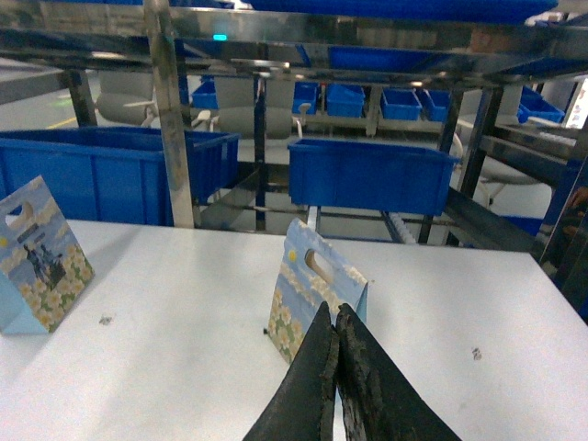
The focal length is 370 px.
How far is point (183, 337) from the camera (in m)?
0.454
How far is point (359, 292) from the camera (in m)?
0.322
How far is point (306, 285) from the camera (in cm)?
38.1
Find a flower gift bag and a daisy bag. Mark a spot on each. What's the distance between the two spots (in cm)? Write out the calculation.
Flower gift bag: pixel (40, 253), depth ≈ 44.8 cm
Daisy bag: pixel (312, 289), depth ≈ 37.3 cm
Offset in the image plane ≈ 33.3 cm
Depth offset = 44.8 - 37.3 = 7.5 cm
Total distance = √(offset in the image plane² + depth offset²) = √(33.3² + 7.5²) = 34.1 cm
